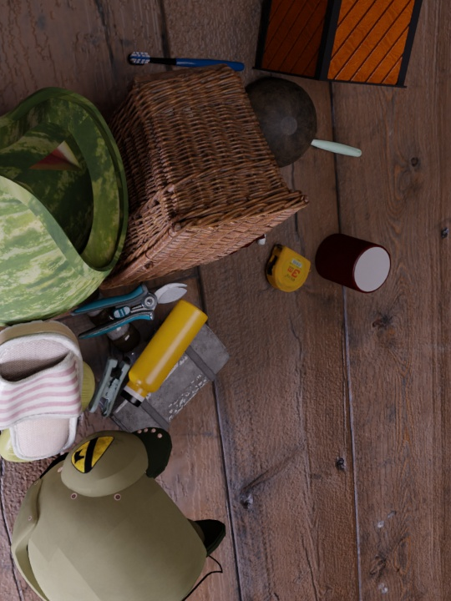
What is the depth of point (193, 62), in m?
0.96
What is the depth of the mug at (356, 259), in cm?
114.4
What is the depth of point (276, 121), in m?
0.99
